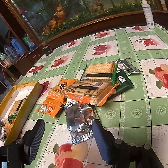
Does the camera see the green fruit-print cloth at (149, 106) from a shorter distance than pixel (4, 134)?
A: Yes
B: No

A

Distance of the silver foil packet at (80, 123) from the lens?
A: 0.086 meters
B: 0.176 meters

B

Can you see whether pixel (11, 82) or pixel (138, 99) is farther from the camera?
A: pixel (11, 82)
B: pixel (138, 99)

A

depth of pixel (85, 73)
A: 0.592 meters
B: 0.279 meters

B

How far from the camera would you say pixel (15, 47) is?
A: 1.420 meters
B: 0.785 meters
C: 0.240 meters
D: 0.434 meters

A

